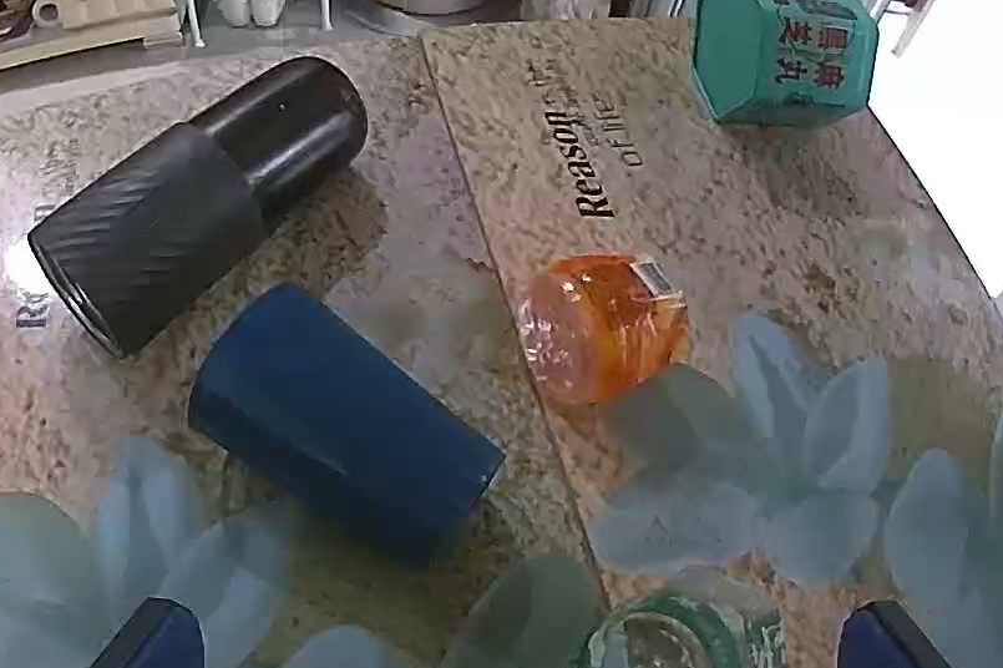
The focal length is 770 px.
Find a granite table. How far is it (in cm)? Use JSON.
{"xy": [798, 257], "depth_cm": 43.4}
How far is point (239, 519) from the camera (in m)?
0.316
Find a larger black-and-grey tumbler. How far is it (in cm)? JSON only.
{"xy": [201, 219], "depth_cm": 31.4}
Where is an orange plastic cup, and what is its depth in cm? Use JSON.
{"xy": [602, 328], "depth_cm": 31.4}
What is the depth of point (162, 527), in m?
0.308
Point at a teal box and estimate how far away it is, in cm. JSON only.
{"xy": [784, 57], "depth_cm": 41.1}
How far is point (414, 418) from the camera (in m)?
0.287
